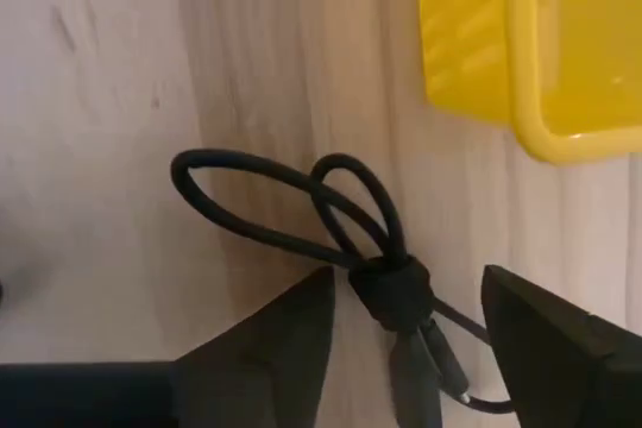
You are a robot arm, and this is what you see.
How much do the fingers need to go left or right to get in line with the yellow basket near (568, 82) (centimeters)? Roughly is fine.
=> right: 5 centimeters
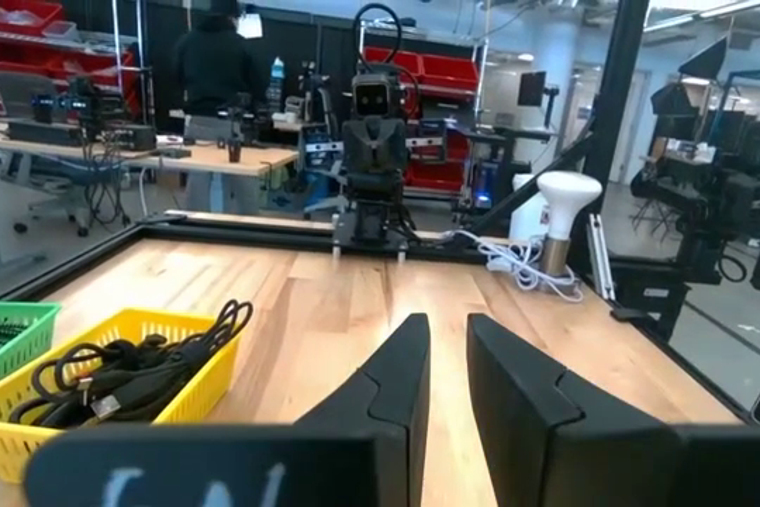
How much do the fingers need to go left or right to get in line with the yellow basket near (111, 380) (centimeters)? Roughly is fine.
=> left: 21 centimeters
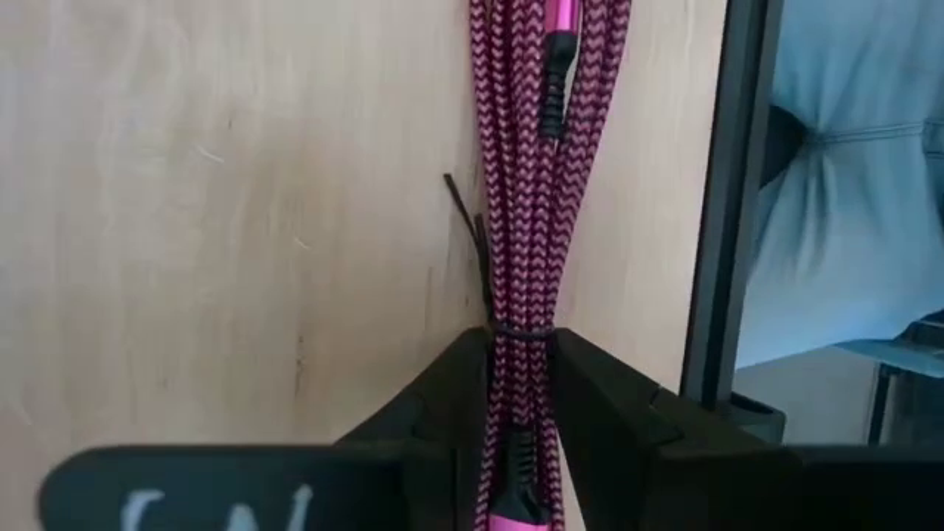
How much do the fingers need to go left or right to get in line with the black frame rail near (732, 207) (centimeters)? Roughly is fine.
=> right: 6 centimeters
